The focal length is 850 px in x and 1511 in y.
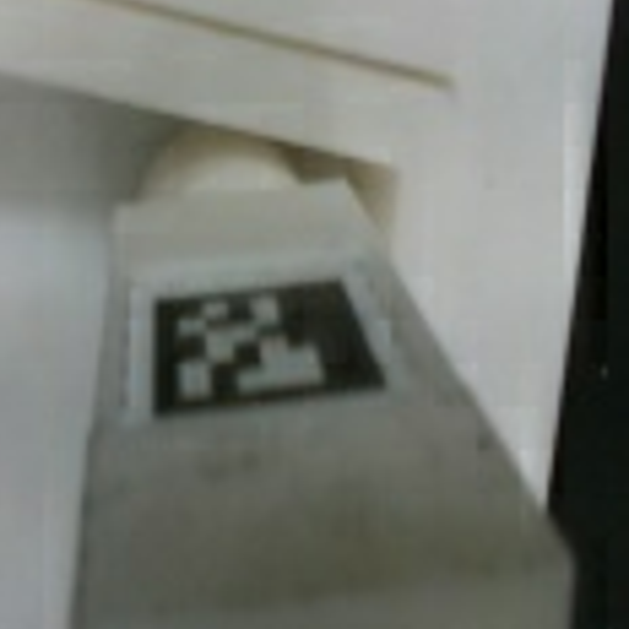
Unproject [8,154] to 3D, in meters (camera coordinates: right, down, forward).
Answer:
(-0.048, -0.014, 0.132)

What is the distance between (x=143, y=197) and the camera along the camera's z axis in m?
0.133

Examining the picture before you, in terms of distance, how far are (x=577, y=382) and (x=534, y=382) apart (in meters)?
0.038

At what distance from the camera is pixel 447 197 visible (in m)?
0.120

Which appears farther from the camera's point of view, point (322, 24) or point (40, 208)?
point (40, 208)

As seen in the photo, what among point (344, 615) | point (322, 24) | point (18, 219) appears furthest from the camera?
point (18, 219)

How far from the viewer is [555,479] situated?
0.163 metres

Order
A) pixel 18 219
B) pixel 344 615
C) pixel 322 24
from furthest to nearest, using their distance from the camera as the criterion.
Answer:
pixel 18 219 → pixel 322 24 → pixel 344 615

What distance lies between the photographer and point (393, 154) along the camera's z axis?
0.118 m

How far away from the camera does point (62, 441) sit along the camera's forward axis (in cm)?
14.0

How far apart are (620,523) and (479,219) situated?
2.52 inches

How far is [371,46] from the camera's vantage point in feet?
0.378

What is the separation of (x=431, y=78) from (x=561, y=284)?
2.6 centimetres

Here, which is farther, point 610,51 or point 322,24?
point 610,51

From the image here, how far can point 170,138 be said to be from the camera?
133 millimetres

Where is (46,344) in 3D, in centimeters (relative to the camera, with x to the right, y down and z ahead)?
(-4.4, 0.3, 13.7)

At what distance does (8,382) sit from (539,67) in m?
0.086

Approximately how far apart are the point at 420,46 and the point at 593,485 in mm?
72

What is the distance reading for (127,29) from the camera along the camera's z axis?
0.108m

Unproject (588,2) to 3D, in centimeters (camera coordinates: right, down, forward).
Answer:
(3.7, -2.4, 12.0)

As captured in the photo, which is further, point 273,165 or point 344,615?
point 273,165

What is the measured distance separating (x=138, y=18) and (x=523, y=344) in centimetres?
6.0

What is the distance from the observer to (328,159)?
12.0 cm
